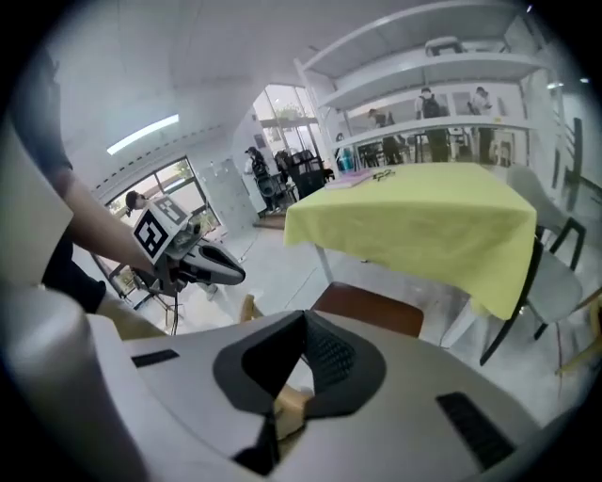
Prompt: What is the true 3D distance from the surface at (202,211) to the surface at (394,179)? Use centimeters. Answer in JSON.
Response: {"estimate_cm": 447.7}

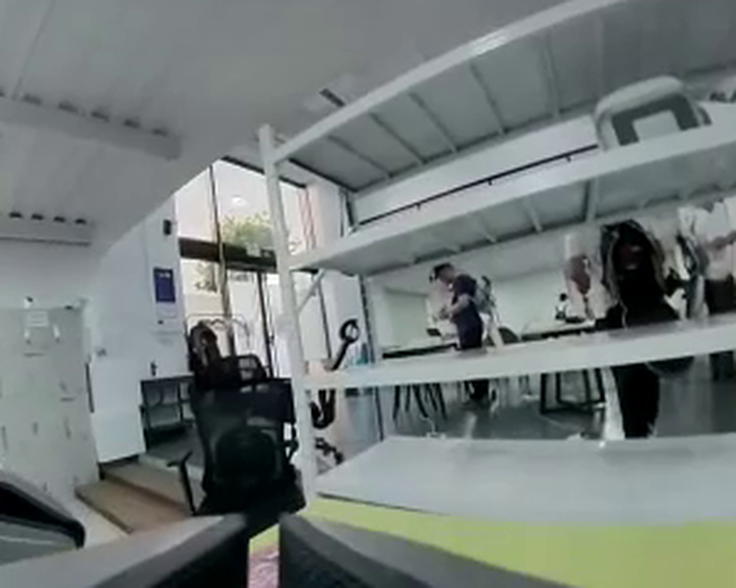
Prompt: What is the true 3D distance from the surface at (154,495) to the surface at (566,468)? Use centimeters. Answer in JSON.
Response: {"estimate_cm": 274.9}

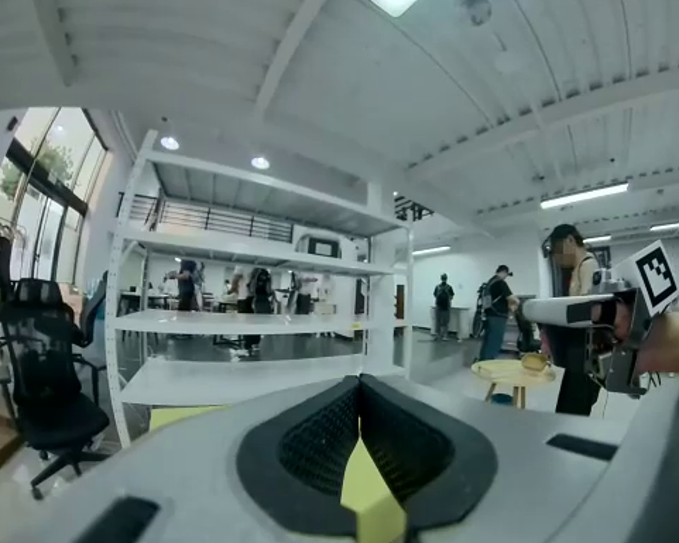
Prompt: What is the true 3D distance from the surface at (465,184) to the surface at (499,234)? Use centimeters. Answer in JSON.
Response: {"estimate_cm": 228.4}

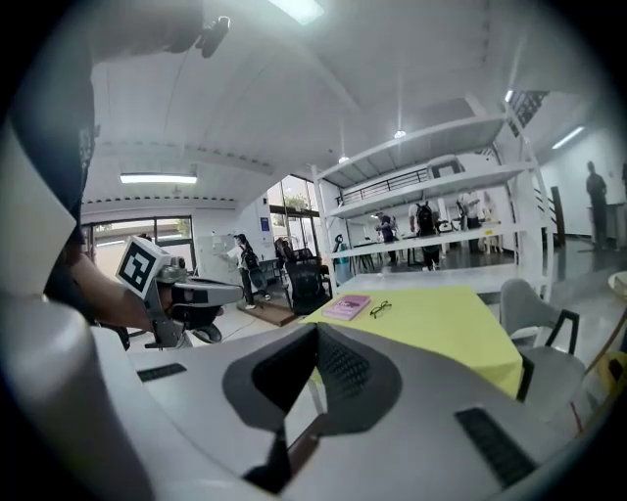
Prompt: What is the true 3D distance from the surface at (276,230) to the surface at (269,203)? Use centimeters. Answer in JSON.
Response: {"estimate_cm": 107.9}

